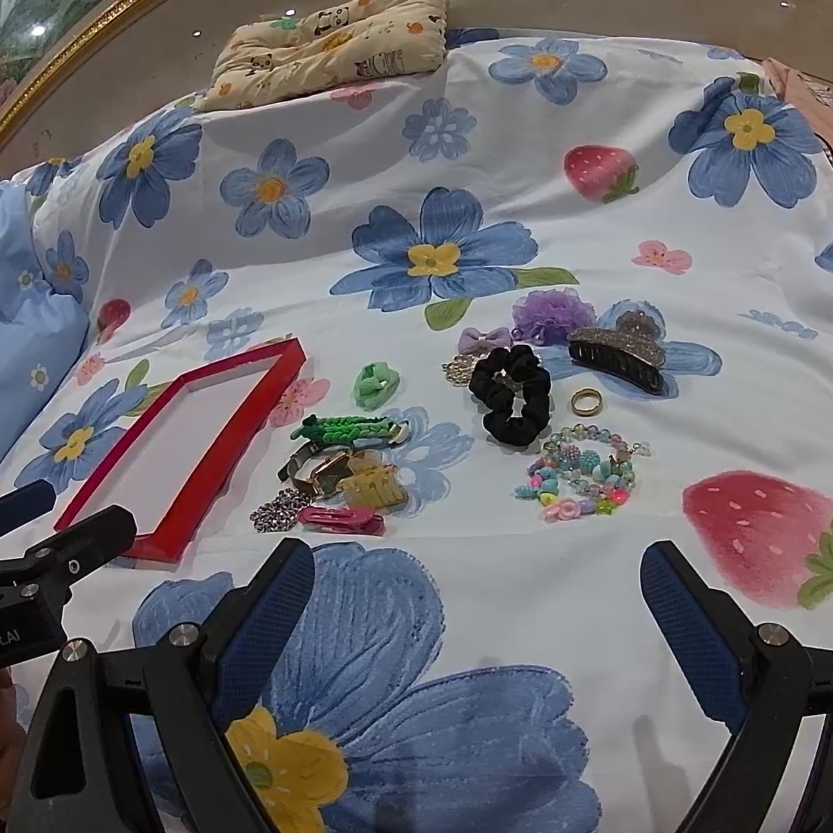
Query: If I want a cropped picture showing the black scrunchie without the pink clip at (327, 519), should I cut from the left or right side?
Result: left
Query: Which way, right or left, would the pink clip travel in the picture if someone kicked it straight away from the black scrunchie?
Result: left
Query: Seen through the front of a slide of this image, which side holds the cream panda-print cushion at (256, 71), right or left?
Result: left
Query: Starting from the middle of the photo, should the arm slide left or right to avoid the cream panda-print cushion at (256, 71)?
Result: right
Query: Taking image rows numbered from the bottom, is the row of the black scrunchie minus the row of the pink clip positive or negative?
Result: positive
